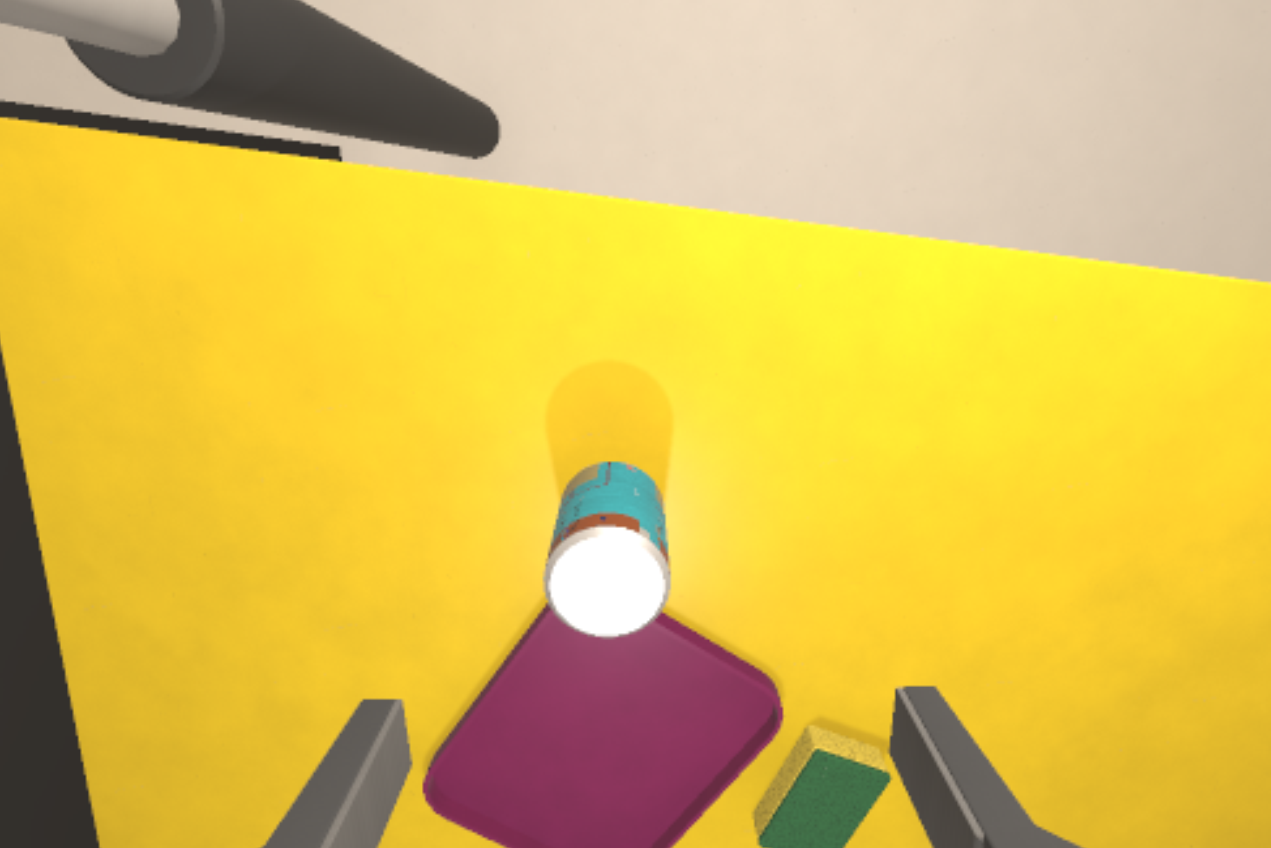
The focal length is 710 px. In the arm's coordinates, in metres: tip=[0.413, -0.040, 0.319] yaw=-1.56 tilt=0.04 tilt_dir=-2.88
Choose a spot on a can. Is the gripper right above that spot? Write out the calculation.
Can: pixel (609, 551)
Where the gripper would land: (639, 342)
Error right in the picture ≈ -0.019 m
Error up in the picture ≈ -0.096 m
Picture right, in the arm's axes = (cos(yaw), sin(yaw)) = (cos(-1.56), sin(-1.56)) = (0.011, -1.000)
Picture up, in the arm's axes = (-sin(yaw), cos(yaw)) = (1.000, 0.011)
Move = error right × picture right + error up × picture up = -0.019 × (0.011, -1.000) + (-0.096) × (1.000, 0.011) = (-0.096, 0.018) m
Goal = tip + move = (0.413, -0.040) + (-0.096, 0.018) = (0.317, -0.022) m
Length of the move = √((-0.096)² + 0.018²) = 0.098 m
Lined up (within 0.02 m)? 0.098 ≥ 0.02, so no
